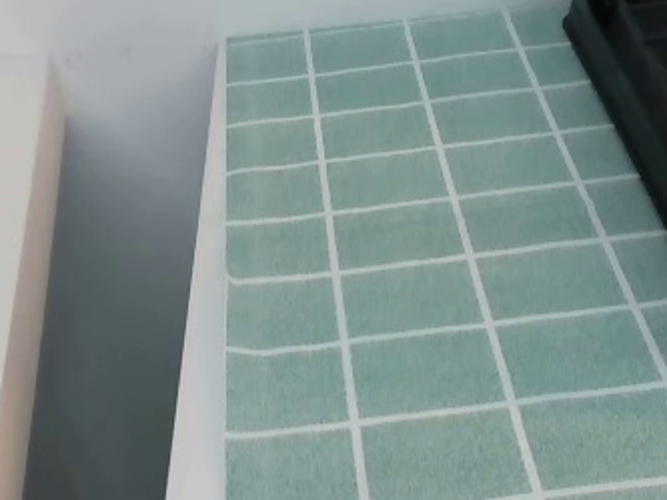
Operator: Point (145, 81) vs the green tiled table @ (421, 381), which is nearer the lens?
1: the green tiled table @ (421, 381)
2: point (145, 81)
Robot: 1: the green tiled table @ (421, 381)
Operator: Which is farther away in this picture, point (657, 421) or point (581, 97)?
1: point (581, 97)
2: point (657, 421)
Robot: 1: point (581, 97)
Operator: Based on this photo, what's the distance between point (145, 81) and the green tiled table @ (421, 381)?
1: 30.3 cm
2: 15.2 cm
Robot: 1: 30.3 cm
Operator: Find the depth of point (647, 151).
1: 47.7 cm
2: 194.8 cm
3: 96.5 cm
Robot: 1: 47.7 cm
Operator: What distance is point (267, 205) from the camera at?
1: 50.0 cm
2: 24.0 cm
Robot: 1: 50.0 cm
